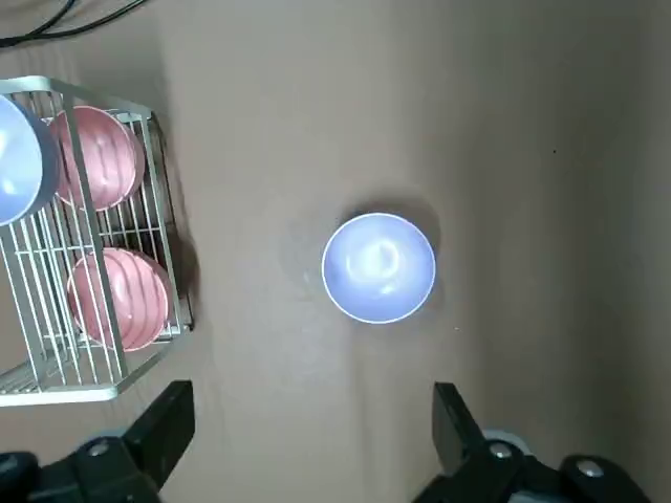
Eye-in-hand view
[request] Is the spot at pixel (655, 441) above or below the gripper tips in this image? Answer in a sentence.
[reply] The spot at pixel (655, 441) appears below the gripper tips in the image.
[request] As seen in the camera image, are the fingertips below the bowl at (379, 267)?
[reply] Yes.
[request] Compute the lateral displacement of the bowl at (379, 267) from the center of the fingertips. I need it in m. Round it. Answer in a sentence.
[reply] Taken left-right from the claw, the bowl is located 0.06 meters to the right.
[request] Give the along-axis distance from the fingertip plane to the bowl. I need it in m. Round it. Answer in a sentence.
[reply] For the fingertips to be even with the bowl, the arm must advance 0.38 meters.
